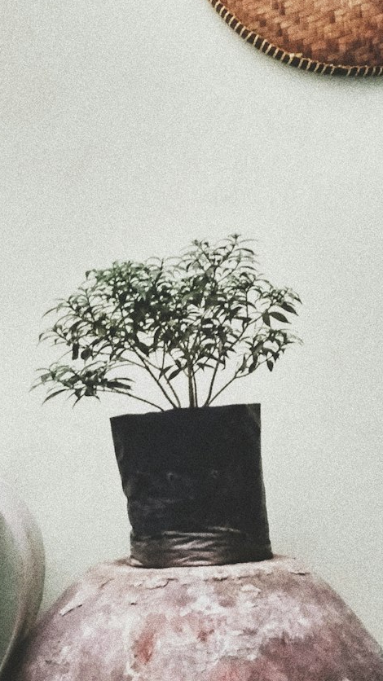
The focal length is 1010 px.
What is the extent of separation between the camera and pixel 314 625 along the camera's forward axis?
3.70ft

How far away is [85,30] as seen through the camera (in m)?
1.59

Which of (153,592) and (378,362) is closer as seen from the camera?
(153,592)

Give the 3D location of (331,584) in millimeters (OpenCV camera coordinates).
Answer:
(211, 370, 1520)

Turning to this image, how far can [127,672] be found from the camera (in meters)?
1.07

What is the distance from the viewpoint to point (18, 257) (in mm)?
1537

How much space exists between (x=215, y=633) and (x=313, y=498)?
1.61 ft

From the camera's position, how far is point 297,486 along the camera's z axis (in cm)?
153

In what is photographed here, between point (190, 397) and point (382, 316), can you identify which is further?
point (382, 316)

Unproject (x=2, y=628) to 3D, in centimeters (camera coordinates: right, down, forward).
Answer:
(-28, 43, 147)

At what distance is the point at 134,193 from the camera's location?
1.56 m

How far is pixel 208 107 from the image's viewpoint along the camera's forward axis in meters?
1.58

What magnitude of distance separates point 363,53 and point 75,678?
102 cm

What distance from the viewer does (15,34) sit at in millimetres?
1577

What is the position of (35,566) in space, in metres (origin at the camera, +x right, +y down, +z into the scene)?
(-0.21, 0.31, 1.36)

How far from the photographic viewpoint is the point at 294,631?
1.10 m

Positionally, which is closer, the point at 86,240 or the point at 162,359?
the point at 162,359

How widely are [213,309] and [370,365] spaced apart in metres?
0.39

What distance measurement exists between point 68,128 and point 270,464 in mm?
605

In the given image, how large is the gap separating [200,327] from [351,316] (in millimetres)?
420

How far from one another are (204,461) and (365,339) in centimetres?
49
